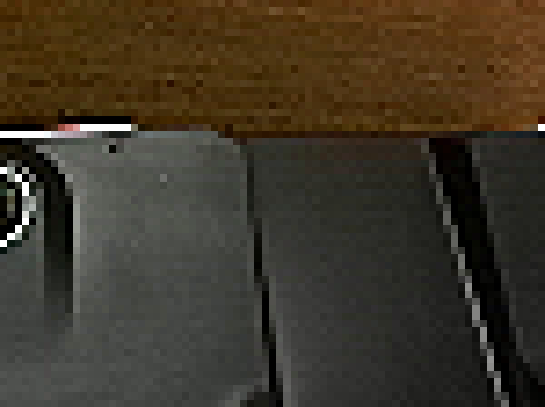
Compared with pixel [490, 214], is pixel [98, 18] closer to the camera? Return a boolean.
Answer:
False
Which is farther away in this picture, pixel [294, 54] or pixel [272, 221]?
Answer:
Pixel [294, 54].
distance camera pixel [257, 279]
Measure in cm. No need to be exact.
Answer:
49 centimetres.
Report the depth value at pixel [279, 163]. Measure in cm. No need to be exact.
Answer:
55 centimetres.
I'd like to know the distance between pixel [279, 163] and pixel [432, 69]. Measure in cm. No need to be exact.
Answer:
39 centimetres.
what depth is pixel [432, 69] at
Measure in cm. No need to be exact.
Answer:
85 centimetres.
